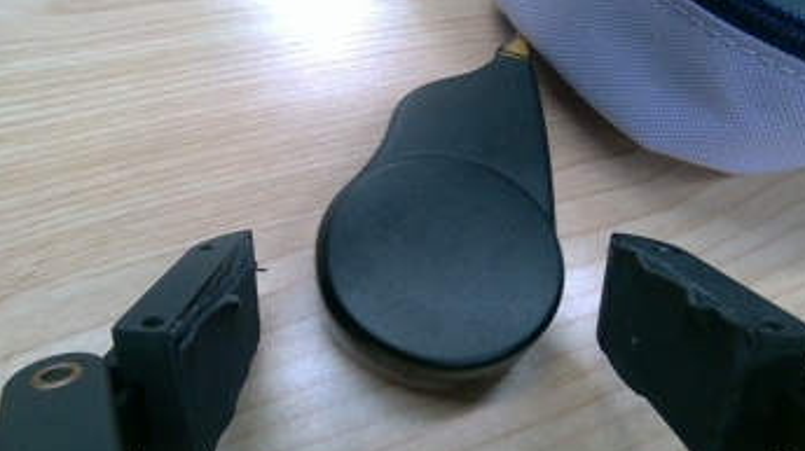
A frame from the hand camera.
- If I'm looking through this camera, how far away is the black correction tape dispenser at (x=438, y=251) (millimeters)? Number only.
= 94
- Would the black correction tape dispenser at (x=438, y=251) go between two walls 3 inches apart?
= yep
